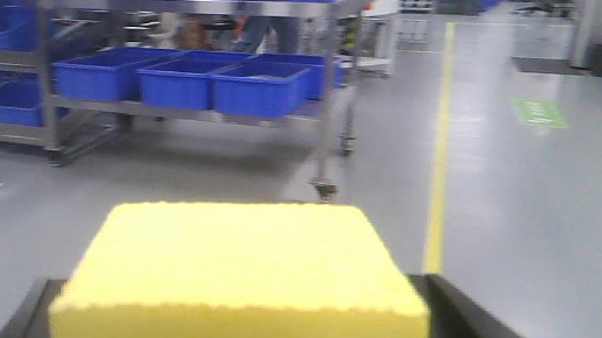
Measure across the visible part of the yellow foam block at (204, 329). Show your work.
True size ≈ 5.0 cm
Opposite edges: (50, 329), (428, 329)
Apparent size = 428 − 50 = 378 px
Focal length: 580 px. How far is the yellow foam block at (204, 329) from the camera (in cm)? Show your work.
Distance from the camera = focal length × true size ÷ apparent size = 580 × 5.0 ÷ 378 = 7.7 cm
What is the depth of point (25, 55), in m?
2.737
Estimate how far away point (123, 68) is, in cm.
257.7
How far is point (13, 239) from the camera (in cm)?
223.2
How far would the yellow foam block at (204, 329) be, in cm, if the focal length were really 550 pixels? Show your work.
Distance from the camera = focal length × true size ÷ apparent size = 550 × 5.0 ÷ 378 = 7.3 cm
